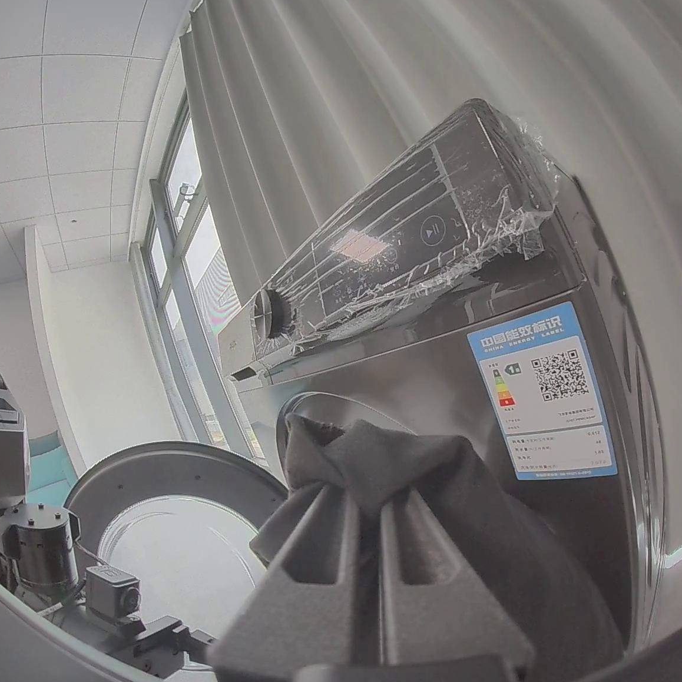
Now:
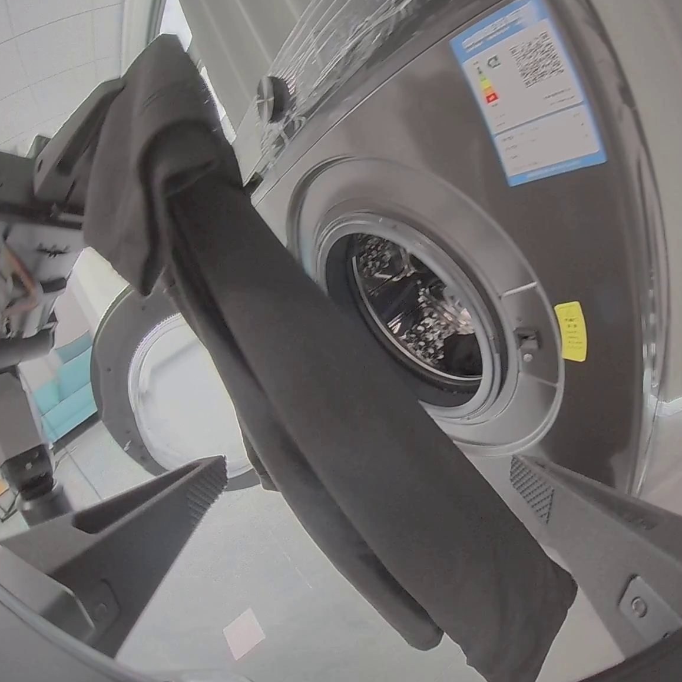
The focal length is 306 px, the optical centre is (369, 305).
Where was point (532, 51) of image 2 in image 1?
[556, 367]
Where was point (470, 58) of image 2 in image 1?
[488, 358]
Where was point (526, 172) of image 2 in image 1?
[536, 472]
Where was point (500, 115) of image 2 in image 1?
[514, 419]
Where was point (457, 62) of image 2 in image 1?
[474, 358]
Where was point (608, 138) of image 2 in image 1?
[618, 446]
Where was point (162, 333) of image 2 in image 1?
[138, 513]
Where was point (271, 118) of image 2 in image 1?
[270, 333]
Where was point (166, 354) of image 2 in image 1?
[141, 535]
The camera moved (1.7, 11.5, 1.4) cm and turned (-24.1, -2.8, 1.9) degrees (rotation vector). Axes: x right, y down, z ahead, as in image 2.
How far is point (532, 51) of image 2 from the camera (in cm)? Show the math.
Match in image 1: (556, 367)
Lens distortion: too large to triangulate
Estimated depth ≈ 13.3 cm
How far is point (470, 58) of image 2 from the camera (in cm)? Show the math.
Match in image 1: (488, 358)
Lens distortion: too large to triangulate
Estimated depth ≈ 15.9 cm
